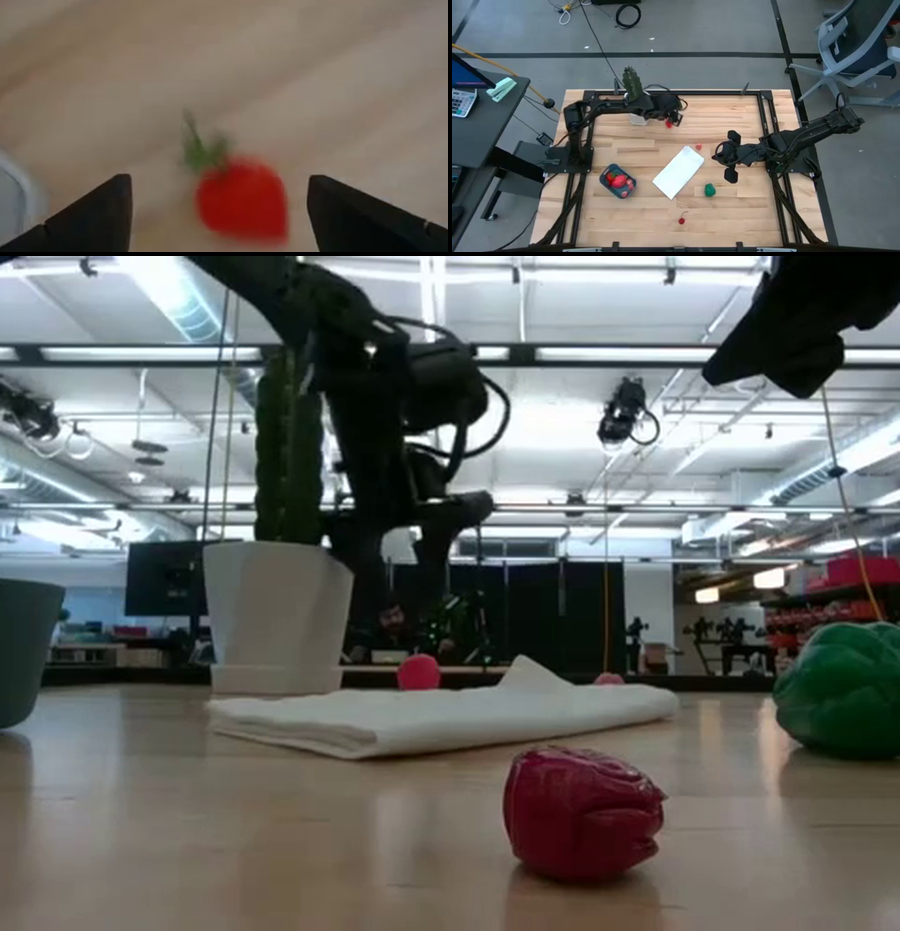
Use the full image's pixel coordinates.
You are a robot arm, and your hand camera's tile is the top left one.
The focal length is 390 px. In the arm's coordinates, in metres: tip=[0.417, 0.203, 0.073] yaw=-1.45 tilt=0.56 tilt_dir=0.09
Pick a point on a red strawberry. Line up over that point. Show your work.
Red strawberry: at (242, 200)
Spot straight below the gripper: (208, 199)
Error right in the picture ≈ 0.014 m
Error up in the picture ≈ 0.000 m
Picture right, in the arm's axes = (cos(yaw), sin(yaw)) = (cos(-1.45), sin(-1.45)) = (0.121, -0.993)
Picture up, in the arm's axes = (-sin(yaw), cos(yaw)) = (0.993, 0.121)
Move = error right · picture right + error up · picture up = 0.014 · (0.121, -0.993) + 0.000 · (0.993, 0.121) = (0.002, -0.014) m
New position = tip + move = (0.417, 0.203) + (0.002, -0.014) = (0.419, 0.189) m
Distance to move = √(0.002² + (-0.014)²) = 0.014 m
Lined up before moving (within 0.02 m)? 0.014 < 0.02, so yes
